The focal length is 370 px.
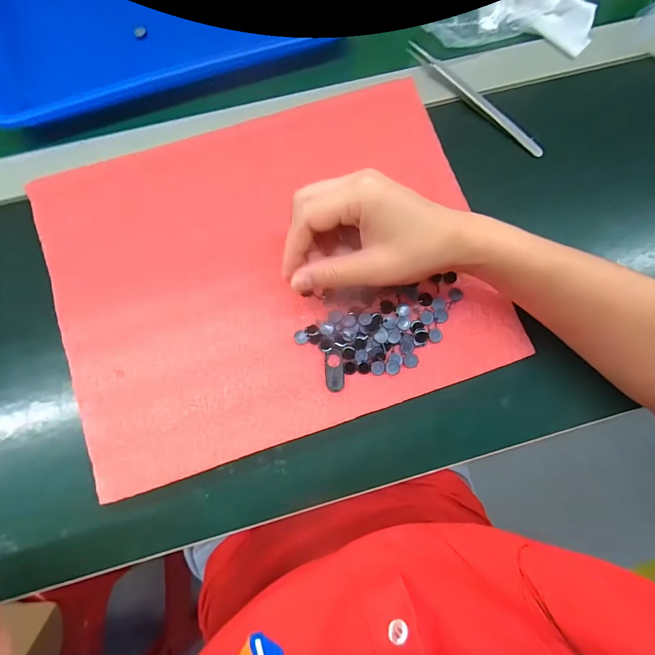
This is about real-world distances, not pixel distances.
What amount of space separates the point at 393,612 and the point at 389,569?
0.026m

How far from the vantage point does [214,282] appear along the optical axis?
291mm

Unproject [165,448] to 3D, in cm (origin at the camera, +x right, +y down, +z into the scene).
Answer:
(-11.8, 8.9, 26.8)

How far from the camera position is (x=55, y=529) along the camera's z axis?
0.871 feet

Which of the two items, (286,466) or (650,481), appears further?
(650,481)

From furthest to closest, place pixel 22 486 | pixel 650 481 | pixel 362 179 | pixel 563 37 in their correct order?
pixel 563 37, pixel 650 481, pixel 22 486, pixel 362 179

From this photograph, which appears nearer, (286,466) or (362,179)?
(362,179)

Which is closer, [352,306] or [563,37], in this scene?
[352,306]

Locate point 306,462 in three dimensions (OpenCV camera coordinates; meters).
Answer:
(-0.016, 0.102, 0.277)

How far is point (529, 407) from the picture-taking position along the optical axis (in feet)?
0.964

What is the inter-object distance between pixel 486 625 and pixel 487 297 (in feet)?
0.696

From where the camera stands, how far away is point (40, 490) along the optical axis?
270 mm

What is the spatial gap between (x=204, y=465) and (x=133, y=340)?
0.110 meters

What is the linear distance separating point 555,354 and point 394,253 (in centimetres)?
16.7

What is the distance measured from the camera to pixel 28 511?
0.266 m

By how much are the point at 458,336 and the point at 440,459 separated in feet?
0.315

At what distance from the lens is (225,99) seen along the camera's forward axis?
1.154ft

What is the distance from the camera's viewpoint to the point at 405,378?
0.921 ft

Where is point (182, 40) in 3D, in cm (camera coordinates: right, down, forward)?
(-14.1, -27.8, 35.6)

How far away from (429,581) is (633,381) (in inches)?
8.01

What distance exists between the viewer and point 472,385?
286 millimetres

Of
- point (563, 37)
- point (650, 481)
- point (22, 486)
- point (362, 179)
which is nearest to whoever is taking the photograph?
point (362, 179)

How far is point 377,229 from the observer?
0.220 metres
